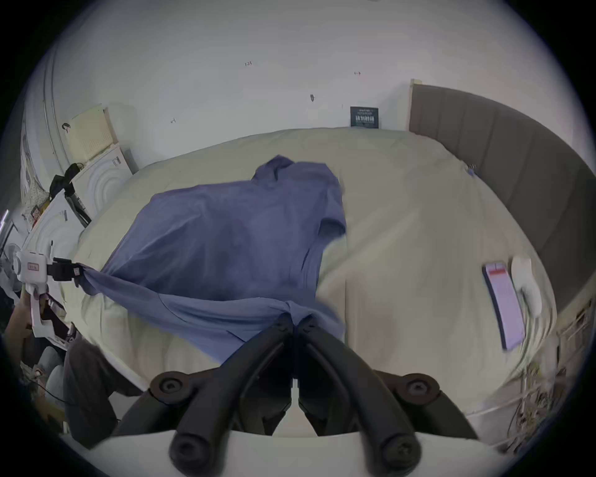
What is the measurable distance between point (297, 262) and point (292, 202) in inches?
5.36

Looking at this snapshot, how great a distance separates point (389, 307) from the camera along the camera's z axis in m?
0.200

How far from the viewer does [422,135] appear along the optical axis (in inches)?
25.19

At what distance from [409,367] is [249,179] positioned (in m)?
0.519

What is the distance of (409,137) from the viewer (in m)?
0.622

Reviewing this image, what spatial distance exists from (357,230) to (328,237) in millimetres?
54

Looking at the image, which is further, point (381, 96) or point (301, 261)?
point (381, 96)

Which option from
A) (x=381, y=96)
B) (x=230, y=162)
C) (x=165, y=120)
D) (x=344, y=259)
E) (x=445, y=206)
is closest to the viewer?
(x=344, y=259)

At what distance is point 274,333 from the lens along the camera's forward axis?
8.2 cm

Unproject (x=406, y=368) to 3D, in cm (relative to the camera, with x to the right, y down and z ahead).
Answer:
(12.9, 15.4, 14.6)

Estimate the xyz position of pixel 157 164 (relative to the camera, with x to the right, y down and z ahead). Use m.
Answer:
(-1.087, -0.577, 0.995)

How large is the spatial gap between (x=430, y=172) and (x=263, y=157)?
1.759ft

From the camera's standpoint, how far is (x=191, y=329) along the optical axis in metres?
0.160

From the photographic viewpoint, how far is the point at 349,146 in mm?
568

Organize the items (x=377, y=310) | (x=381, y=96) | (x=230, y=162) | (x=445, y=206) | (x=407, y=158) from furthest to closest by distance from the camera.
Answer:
(x=381, y=96) > (x=230, y=162) > (x=407, y=158) > (x=445, y=206) > (x=377, y=310)

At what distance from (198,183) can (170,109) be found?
0.954 m

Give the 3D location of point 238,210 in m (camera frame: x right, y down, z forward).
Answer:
(-0.121, -0.059, 0.343)

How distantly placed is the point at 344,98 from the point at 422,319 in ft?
3.612

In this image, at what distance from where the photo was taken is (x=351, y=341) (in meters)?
0.183

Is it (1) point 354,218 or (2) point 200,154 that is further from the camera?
(2) point 200,154

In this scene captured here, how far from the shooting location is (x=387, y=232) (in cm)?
27.7

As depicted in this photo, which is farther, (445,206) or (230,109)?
(230,109)

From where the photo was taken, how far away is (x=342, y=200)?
0.338 metres
